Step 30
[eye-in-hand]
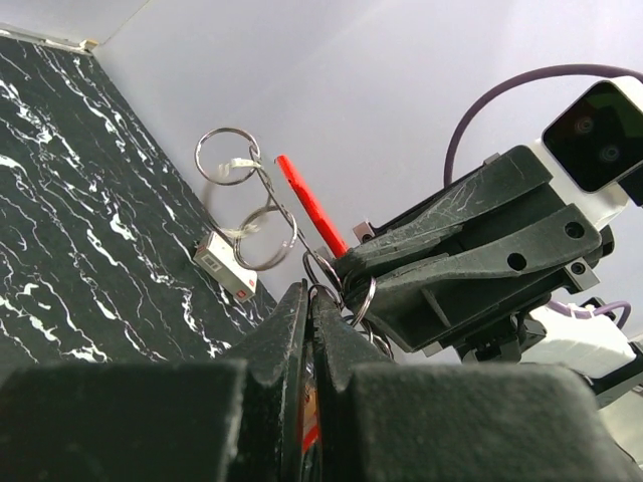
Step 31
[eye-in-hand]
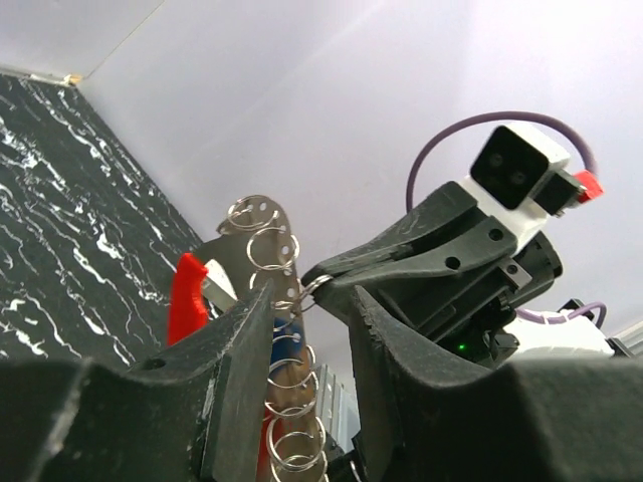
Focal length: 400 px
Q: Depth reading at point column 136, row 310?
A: about 48.3 centimeters
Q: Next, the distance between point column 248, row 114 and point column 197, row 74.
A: about 12.0 centimeters
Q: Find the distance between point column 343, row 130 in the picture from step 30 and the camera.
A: about 70.6 centimeters
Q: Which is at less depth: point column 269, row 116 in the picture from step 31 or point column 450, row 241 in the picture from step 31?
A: point column 450, row 241 in the picture from step 31
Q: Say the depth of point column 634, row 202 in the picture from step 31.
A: about 68.7 centimeters
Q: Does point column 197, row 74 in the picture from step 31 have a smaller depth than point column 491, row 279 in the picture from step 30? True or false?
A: false
